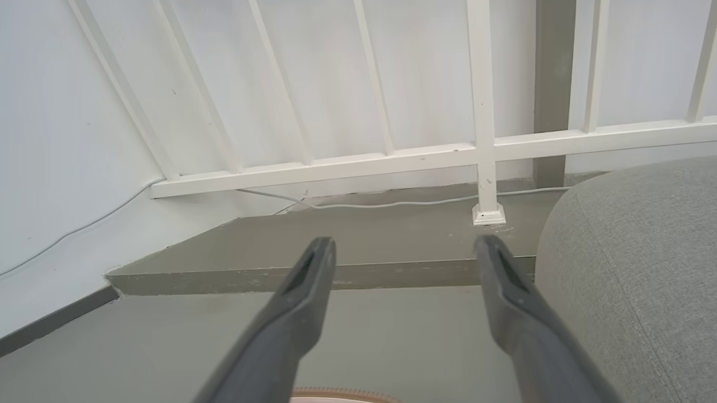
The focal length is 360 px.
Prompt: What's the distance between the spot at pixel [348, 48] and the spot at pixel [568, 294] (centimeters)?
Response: Straight line: 79.5 centimeters.

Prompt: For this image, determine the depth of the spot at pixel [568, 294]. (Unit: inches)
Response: Depth: 13.2 inches.

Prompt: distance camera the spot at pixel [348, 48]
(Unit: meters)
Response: The camera is 0.920 meters from the spot at pixel [348, 48].

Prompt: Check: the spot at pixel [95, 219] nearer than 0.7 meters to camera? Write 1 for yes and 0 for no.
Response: 0

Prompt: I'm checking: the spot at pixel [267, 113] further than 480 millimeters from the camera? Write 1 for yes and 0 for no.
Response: 1

